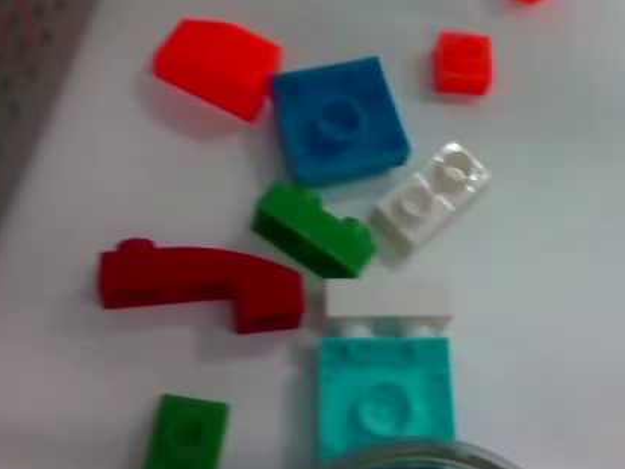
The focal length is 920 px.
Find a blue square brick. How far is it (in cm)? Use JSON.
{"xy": [339, 123], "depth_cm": 25.2}
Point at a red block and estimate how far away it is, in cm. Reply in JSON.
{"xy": [215, 59], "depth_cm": 24.8}
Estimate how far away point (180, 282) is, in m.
0.219
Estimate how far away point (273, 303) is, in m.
0.220
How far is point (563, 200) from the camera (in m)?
0.262
